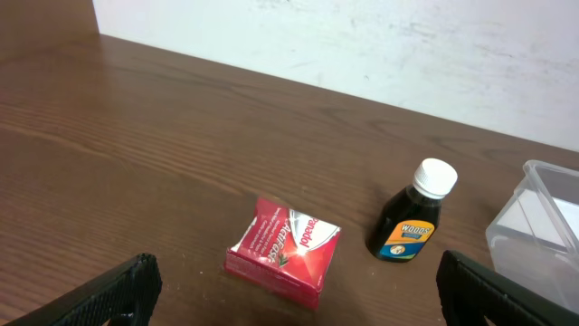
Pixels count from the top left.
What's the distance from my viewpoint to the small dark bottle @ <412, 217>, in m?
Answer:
0.257 m
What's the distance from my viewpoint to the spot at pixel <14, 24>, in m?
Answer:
0.500 m
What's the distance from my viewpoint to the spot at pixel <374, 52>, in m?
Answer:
0.549 m
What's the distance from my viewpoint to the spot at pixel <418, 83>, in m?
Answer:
0.564 m
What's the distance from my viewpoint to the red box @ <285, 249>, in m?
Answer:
0.247 m
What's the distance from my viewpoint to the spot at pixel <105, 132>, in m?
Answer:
0.387 m
